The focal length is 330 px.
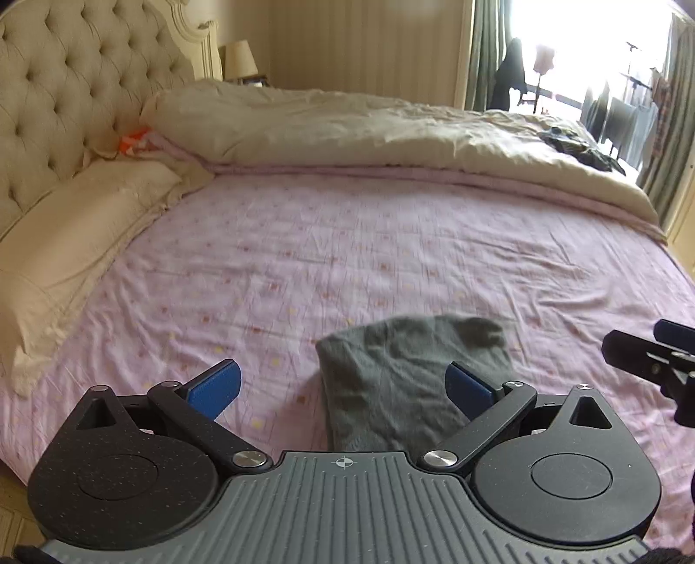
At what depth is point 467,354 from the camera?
361 mm

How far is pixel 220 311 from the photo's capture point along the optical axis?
0.445 m

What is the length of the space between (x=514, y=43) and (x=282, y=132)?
1864 mm

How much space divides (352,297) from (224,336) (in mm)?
189

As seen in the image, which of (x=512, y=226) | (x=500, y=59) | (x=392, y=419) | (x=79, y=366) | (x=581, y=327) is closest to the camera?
(x=392, y=419)

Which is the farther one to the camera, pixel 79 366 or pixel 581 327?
pixel 581 327

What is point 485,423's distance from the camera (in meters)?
0.072

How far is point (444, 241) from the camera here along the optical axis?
22.57 inches

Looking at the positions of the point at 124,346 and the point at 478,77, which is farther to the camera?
the point at 478,77

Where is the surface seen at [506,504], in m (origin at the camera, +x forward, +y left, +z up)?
(0.045, -0.030, -0.040)

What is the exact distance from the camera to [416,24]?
1.489m

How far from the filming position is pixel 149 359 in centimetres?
37.9

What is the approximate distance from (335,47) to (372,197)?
1.865 metres

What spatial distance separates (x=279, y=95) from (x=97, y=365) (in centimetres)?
114.3

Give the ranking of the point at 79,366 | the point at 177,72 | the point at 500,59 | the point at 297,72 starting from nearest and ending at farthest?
the point at 79,366 → the point at 177,72 → the point at 500,59 → the point at 297,72

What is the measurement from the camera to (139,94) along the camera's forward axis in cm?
86.3

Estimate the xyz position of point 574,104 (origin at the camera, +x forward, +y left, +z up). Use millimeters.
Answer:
(1661, -1738, 1407)

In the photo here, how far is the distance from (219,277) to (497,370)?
0.430 meters

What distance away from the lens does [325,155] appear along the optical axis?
2.526ft

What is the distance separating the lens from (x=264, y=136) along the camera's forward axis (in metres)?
0.786

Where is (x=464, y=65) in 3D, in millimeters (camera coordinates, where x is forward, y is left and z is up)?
(1542, -748, 1399)

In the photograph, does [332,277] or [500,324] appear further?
[332,277]

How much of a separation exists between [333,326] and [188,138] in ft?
2.372
